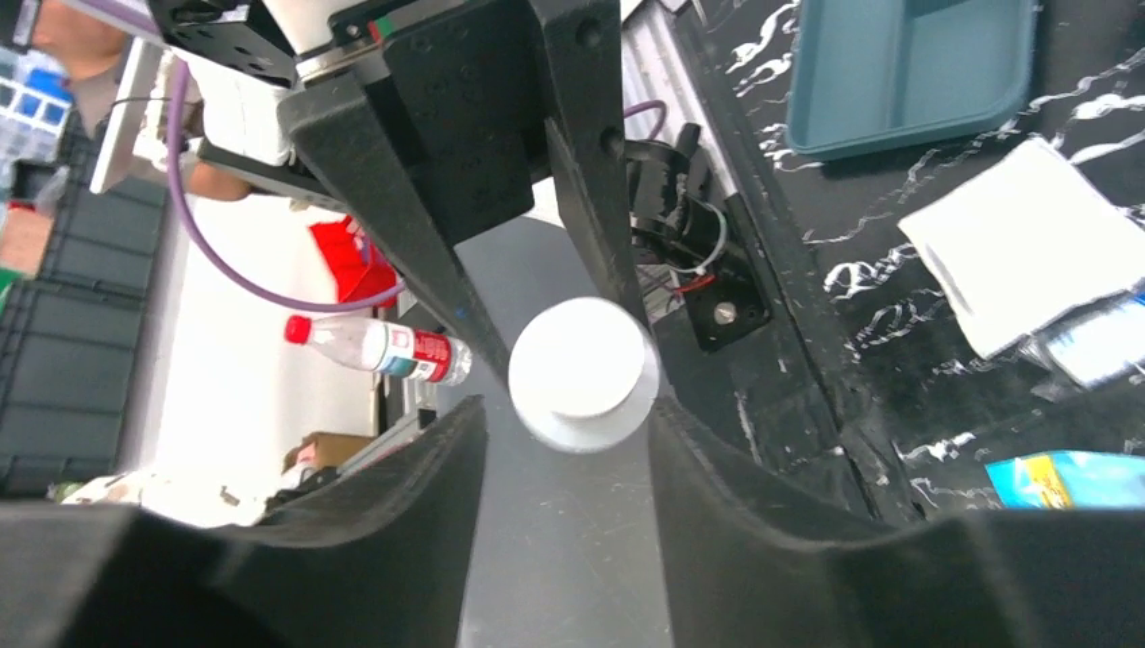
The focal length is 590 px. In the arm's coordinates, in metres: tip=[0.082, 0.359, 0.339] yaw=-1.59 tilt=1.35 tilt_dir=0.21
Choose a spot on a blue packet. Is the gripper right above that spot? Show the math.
Blue packet: at (1051, 479)
Spot straight below the gripper: (942, 491)
Offset right in the picture ≈ 0.058 m
Offset up in the picture ≈ -0.002 m
Picture right, in the arm's axes = (cos(yaw), sin(yaw)) = (cos(-1.59), sin(-1.59)) = (-0.019, -1.000)
Picture up, in the arm's axes = (-sin(yaw), cos(yaw)) = (1.000, -0.019)
Move = offset right × picture right + offset up × picture up = 0.058 × (-0.019, -1.000) + (-0.002) × (1.000, -0.019) = (-0.003, -0.058) m
Goal = tip + move = (0.082, 0.359) + (-0.003, -0.058) = (0.079, 0.301) m
Distance to move = √((-0.003)² + (-0.058)²) = 0.058 m
Lined up (within 0.02 m)? 0.058 ≥ 0.02, so no
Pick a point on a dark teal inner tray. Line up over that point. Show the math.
Dark teal inner tray: at (912, 66)
Spot straight below the gripper: (942, 491)
Offset right in the picture ≈ 0.050 m (as if seen from straight overhead; perspective puts the point's pixel left of the landing spot)
Offset up in the picture ≈ 0.298 m
Picture right, in the arm's axes = (cos(yaw), sin(yaw)) = (cos(-1.59), sin(-1.59)) = (-0.019, -1.000)
Picture up, in the arm's axes = (-sin(yaw), cos(yaw)) = (1.000, -0.019)
Move = offset right × picture right + offset up × picture up = 0.050 × (-0.019, -1.000) + 0.298 × (1.000, -0.019) = (0.297, -0.056) m
Goal = tip + move = (0.082, 0.359) + (0.297, -0.056) = (0.379, 0.303) m
Distance to move = √(0.297² + (-0.056)²) = 0.302 m
Lined up to begin with (within 0.02 m)? 0.302 ≥ 0.02, so no
